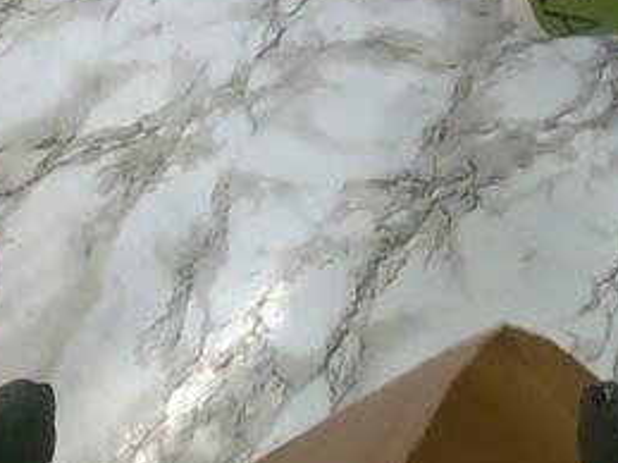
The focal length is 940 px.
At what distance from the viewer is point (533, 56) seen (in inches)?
26.36

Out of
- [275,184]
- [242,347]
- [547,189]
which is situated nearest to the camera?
[242,347]

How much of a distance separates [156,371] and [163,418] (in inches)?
1.05

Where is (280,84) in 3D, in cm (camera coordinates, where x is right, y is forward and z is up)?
(-1.8, 60.3, 9.3)

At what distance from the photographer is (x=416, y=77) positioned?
0.635 metres

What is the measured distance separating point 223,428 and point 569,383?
30.6 centimetres

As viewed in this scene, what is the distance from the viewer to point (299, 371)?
53.4 cm

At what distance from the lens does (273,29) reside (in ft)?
2.026

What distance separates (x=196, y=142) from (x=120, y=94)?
0.053 metres

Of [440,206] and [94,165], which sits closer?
[94,165]

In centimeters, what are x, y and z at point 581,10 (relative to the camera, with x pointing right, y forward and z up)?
(13.8, 47.4, 11.2)

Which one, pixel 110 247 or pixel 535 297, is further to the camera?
pixel 535 297

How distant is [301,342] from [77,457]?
0.457 feet

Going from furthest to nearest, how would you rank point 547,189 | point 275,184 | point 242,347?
1. point 547,189
2. point 275,184
3. point 242,347

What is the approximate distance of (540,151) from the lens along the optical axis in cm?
64.0

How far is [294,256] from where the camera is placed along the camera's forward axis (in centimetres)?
56.0

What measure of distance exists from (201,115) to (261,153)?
4.3cm

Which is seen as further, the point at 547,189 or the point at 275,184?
the point at 547,189

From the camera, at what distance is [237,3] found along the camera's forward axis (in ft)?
2.025

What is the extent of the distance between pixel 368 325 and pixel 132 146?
175 mm

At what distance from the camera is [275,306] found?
54.5cm

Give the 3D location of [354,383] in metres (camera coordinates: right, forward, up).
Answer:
(0.027, 0.540, -0.088)

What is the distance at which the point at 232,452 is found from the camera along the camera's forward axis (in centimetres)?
50.6
